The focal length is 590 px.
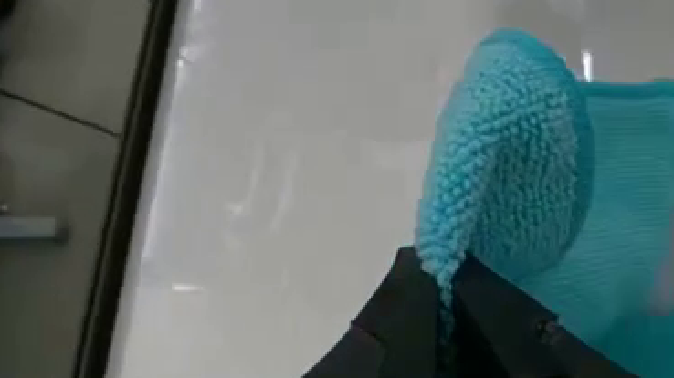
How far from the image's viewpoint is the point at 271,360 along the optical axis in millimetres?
407

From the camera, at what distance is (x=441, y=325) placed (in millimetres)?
85

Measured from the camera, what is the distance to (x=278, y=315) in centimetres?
41.6

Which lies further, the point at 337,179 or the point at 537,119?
the point at 337,179

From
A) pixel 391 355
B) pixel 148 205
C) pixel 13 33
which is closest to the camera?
pixel 391 355

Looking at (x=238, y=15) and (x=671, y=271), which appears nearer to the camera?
(x=671, y=271)

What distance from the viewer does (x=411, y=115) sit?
1.325ft

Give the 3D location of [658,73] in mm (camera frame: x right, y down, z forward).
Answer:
(182, -65, 321)

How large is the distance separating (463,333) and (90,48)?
8.350ft

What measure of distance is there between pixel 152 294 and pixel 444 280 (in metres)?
0.440

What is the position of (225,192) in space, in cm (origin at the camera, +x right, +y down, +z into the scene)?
(-8.8, 0.3, 48.0)

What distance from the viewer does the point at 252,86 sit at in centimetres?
49.9

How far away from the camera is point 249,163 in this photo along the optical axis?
47.5 centimetres

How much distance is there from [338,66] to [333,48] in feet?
0.061

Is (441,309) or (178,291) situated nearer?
(441,309)

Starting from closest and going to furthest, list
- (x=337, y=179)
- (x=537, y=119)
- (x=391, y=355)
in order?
(x=391, y=355) → (x=537, y=119) → (x=337, y=179)

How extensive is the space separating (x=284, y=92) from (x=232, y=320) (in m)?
0.181

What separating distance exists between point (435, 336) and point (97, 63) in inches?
97.09

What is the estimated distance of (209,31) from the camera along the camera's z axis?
554mm

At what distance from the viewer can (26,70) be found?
257.9 centimetres

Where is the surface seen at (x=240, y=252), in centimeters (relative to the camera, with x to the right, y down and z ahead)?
(-7.2, 4.8, 45.2)

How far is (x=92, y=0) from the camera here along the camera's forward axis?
2470mm

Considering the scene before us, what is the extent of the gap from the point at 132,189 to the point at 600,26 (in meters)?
0.401
